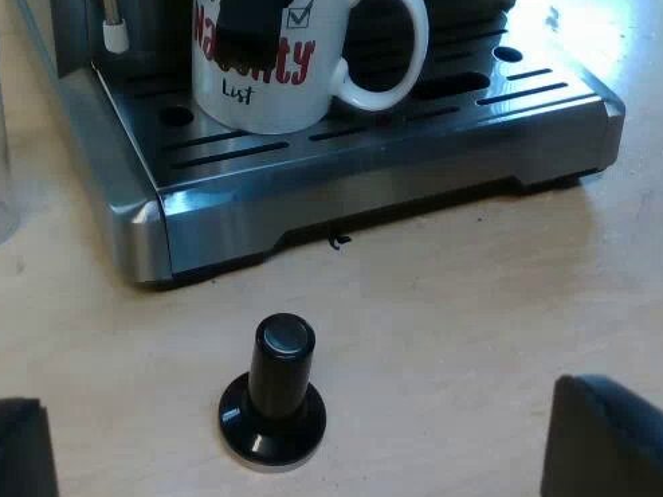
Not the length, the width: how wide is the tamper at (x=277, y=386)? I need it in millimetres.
43 millimetres
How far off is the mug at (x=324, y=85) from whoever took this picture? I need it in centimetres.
42.7 centimetres
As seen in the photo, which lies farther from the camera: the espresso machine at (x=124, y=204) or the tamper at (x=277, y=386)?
the espresso machine
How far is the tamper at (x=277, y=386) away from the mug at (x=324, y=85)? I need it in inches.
6.8 inches
